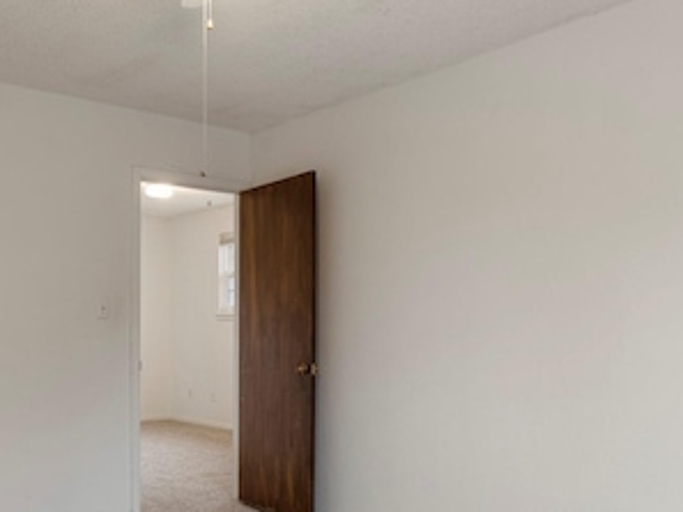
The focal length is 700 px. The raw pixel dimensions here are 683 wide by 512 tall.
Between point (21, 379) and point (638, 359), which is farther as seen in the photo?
point (21, 379)

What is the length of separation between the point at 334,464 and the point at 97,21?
8.79ft

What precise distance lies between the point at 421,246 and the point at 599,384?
1118mm

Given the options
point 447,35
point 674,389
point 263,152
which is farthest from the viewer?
point 263,152

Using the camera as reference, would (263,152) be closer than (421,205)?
No

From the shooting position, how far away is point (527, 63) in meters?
3.45

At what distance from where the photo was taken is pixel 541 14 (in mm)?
3230

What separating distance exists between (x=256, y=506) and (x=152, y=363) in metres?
4.35

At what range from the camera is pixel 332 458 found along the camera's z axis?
411 centimetres

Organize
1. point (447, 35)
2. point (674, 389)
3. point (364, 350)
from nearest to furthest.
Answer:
point (674, 389), point (447, 35), point (364, 350)

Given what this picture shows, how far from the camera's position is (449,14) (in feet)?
10.4

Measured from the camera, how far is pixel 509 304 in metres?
3.40

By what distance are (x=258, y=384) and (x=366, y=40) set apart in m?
2.16

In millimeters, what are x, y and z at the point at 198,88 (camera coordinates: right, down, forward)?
(-799, -912, 3906)

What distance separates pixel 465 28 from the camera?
10.9 feet

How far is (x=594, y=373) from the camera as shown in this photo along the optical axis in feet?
10.1

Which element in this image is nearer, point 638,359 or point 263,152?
point 638,359

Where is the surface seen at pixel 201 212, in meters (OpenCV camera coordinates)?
(-1.69, -0.51, 8.30)

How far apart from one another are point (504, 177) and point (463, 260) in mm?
425

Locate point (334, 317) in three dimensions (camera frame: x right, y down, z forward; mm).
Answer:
(-59, 373, 4187)

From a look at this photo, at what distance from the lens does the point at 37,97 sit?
381 centimetres

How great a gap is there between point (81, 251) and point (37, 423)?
1.02 m

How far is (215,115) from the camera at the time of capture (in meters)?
4.43
